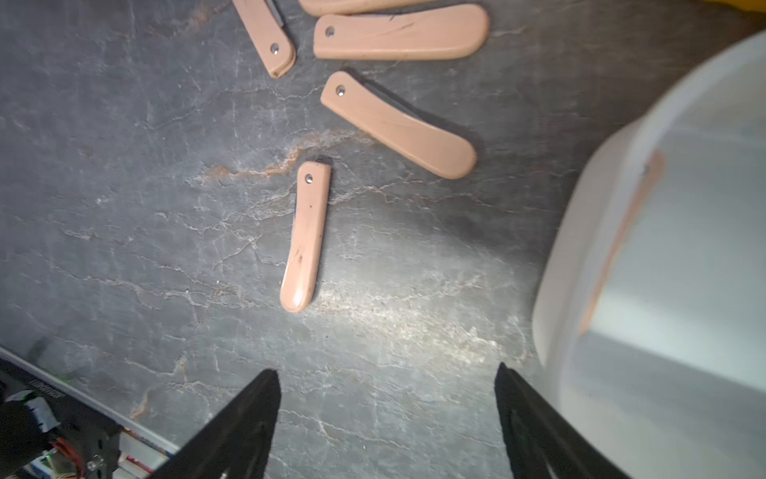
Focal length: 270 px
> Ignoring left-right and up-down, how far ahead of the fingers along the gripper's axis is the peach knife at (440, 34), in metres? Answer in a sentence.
Only counting the approach direction, the peach knife at (440, 34) is forward of the fingertip plane by 0.108 metres.
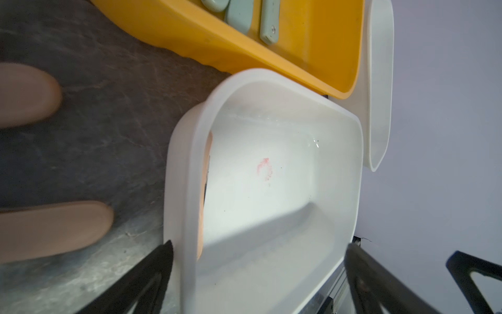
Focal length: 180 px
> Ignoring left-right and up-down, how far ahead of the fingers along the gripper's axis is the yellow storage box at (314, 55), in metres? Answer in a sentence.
Only counting the approach direction, the yellow storage box at (314, 55) is forward of the fingertip plane by 0.184 metres.
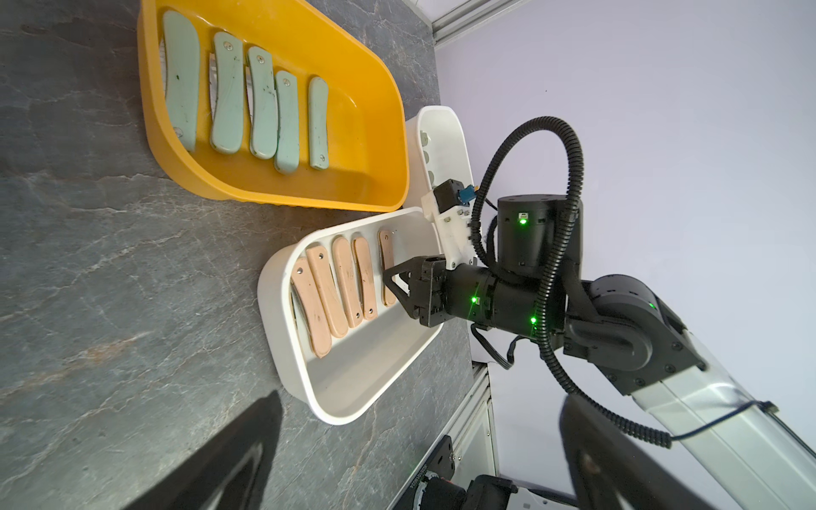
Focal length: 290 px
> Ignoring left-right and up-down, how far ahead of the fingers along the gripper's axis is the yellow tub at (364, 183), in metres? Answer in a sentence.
Only counting the approach direction, the yellow tub at (364, 183) is forward of the fingertip plane by 0.307 metres.
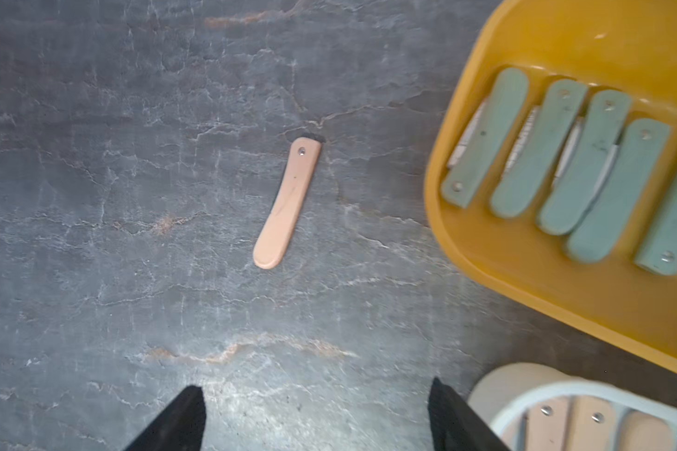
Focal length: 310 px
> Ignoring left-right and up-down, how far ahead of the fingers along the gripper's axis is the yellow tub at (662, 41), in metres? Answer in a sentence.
Only counting the approach direction, the yellow tub at (662, 41) is forward of the fingertip plane by 0.138 metres.
